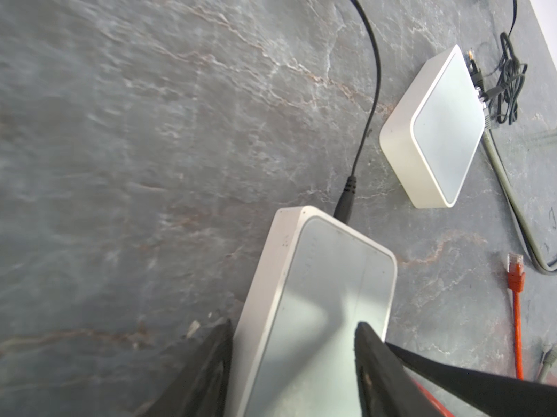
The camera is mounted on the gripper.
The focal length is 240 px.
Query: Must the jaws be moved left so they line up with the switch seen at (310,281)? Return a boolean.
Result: False
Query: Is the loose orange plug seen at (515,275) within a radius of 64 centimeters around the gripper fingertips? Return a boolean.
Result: True
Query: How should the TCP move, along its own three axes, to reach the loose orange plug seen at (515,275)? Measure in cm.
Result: Shift 26.7 centimeters right, 10.2 centimeters down and 14.5 centimeters forward.
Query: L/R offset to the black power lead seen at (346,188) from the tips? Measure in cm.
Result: Just about 3.6 centimeters right.
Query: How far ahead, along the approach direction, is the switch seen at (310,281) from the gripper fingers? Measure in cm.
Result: Roughly 1.1 centimeters ahead of the tips.
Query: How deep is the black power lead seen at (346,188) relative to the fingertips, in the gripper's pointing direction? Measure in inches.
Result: That'd be 2.6 inches.
